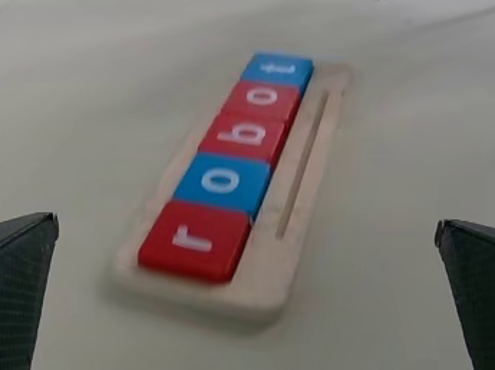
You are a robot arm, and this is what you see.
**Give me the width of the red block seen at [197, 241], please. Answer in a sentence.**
The real width of the red block seen at [197, 241] is roughly 1.2 in.

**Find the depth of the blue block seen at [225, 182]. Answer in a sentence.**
From the lens, the blue block seen at [225, 182] is about 8.0 in away.

